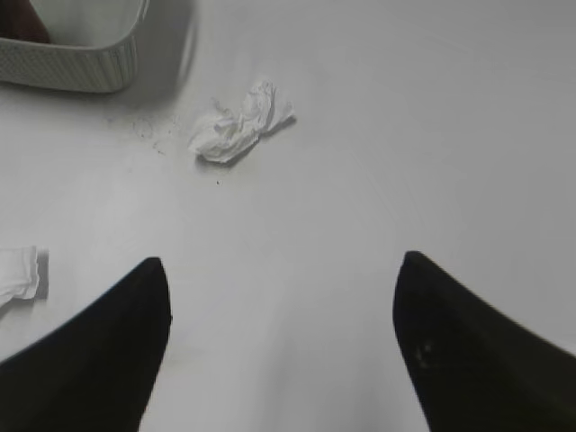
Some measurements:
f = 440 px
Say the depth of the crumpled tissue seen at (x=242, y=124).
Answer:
approx. 38.6 cm
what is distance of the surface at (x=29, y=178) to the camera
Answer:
approx. 36.1 cm
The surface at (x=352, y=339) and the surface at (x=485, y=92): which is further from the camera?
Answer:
the surface at (x=485, y=92)
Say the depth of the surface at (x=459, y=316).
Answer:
approx. 8.7 cm
